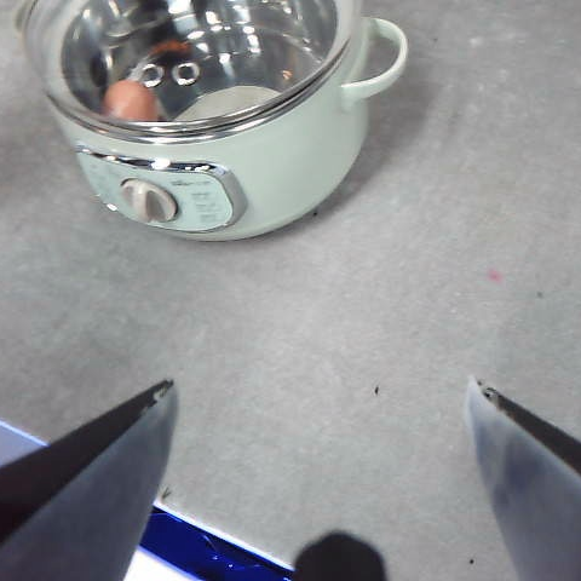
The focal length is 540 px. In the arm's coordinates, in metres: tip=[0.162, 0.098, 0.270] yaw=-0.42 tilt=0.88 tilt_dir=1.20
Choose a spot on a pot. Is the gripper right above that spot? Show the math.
Pot: at (287, 159)
Where the gripper would land: (346, 519)
Offset right in the image ≈ -0.039 m
Offset up in the image ≈ 0.219 m
Image right, in the arm's axes = (cos(yaw), sin(yaw)) = (cos(-0.42), sin(-0.42)) = (0.913, -0.408)
Image up, in the arm's axes = (-sin(yaw), cos(yaw)) = (0.408, 0.913)
Move = offset right × image right + offset up × image up = -0.039 × (0.913, -0.408) + 0.219 × (0.408, 0.913) = (0.054, 0.216) m
Target = tip + move = (0.162, 0.098) + (0.054, 0.216) = (0.216, 0.314) m
Length of the move = √(0.054² + 0.216²) = 0.223 m
Lined up (within 0.02 m)? 0.223 ≥ 0.02, so no
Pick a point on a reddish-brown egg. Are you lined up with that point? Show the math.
Reddish-brown egg: at (130, 99)
Where the gripper would land: (346, 519)
Offset right in the image ≈ -0.165 m
Offset up in the image ≈ 0.289 m
Image right, in the arm's axes = (cos(yaw), sin(yaw)) = (cos(-0.42), sin(-0.42)) = (0.913, -0.408)
Image up, in the arm's axes = (-sin(yaw), cos(yaw)) = (0.408, 0.913)
Move = offset right × image right + offset up × image up = -0.165 × (0.913, -0.408) + 0.289 × (0.408, 0.913) = (-0.033, 0.331) m
Target = tip + move = (0.162, 0.098) + (-0.033, 0.331) = (0.129, 0.429) m
Length of the move = √((-0.033)² + 0.331²) = 0.333 m
Lined up (within 0.02 m)? 0.333 ≥ 0.02, so no
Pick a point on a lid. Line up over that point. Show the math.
Lid: at (239, 50)
Where the gripper would land: (346, 519)
Offset right in the image ≈ -0.094 m
Offset up in the image ≈ 0.377 m
Image right, in the arm's axes = (cos(yaw), sin(yaw)) = (cos(-0.42), sin(-0.42)) = (0.913, -0.408)
Image up, in the arm's axes = (-sin(yaw), cos(yaw)) = (0.408, 0.913)
Move = offset right × image right + offset up × image up = -0.094 × (0.913, -0.408) + 0.377 × (0.408, 0.913) = (0.068, 0.383) m
Target = tip + move = (0.162, 0.098) + (0.068, 0.383) = (0.230, 0.481) m
Length of the move = √(0.068² + 0.383²) = 0.389 m
Lined up before the move (within 0.02 m)? 0.389 ≥ 0.02, so no
